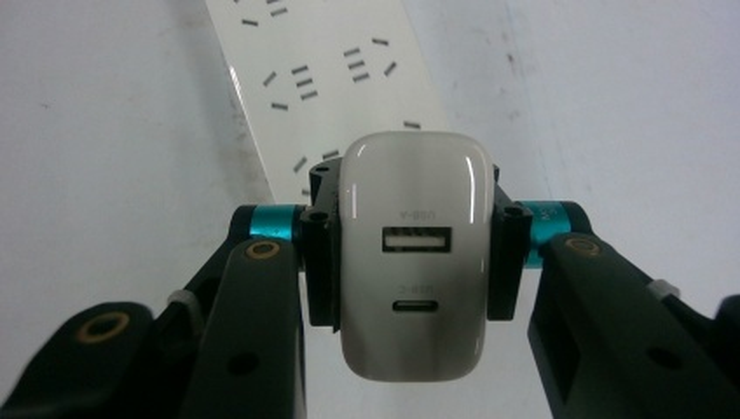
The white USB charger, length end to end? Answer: 0.062 meters
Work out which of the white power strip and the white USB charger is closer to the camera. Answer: The white USB charger
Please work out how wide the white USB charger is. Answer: 0.035 meters
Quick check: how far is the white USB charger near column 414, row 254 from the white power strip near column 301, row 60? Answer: 0.123 meters
